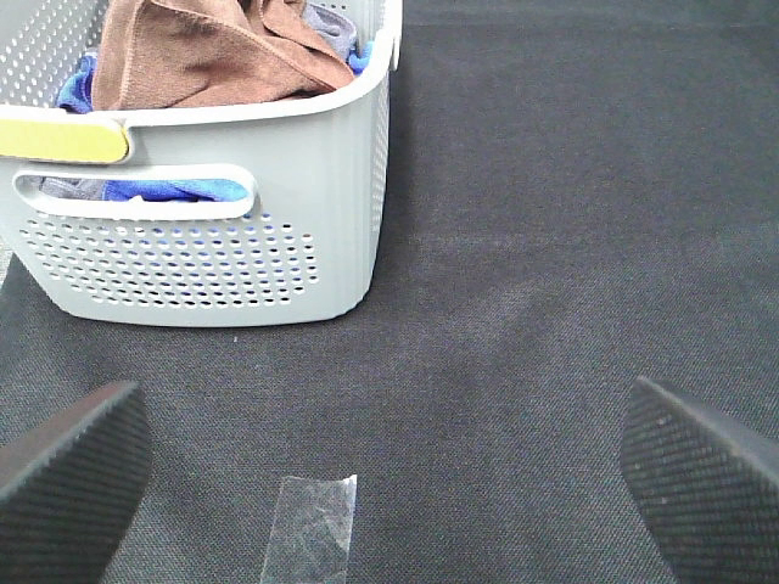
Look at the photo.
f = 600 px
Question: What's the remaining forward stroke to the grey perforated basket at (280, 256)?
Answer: 236 mm

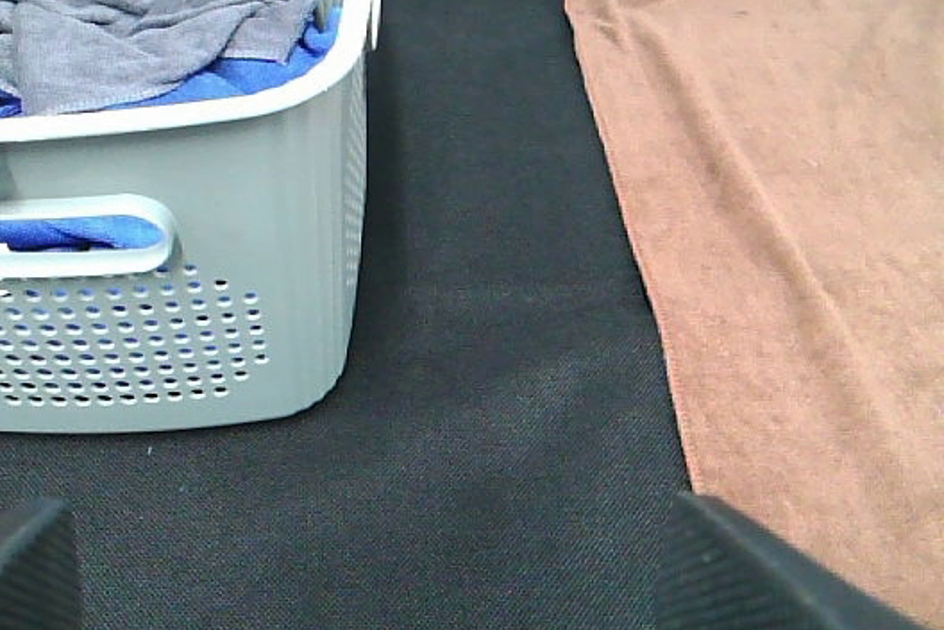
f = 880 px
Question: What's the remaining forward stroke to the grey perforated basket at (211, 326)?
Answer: 235 mm

